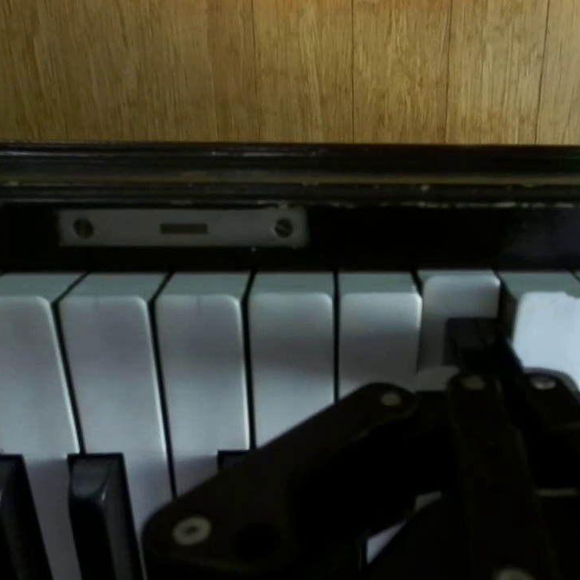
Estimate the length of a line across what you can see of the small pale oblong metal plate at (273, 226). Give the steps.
Physical span ≈ 6.8 cm
Edge pixels: (59, 227), (307, 227)
Apparent span = 307 - 59 = 248 px
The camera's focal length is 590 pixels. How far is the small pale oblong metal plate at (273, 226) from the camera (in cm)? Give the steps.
Depth = focal length · physical span / apparent span = 590 · 6.8 / 248 = 16.2 cm
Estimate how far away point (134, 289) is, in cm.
15.6
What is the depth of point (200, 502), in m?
0.091
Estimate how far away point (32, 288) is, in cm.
15.5
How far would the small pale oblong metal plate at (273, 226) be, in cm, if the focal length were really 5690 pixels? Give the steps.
Depth = focal length · physical span / apparent span = 5690 · 6.8 / 248 = 156.0 cm
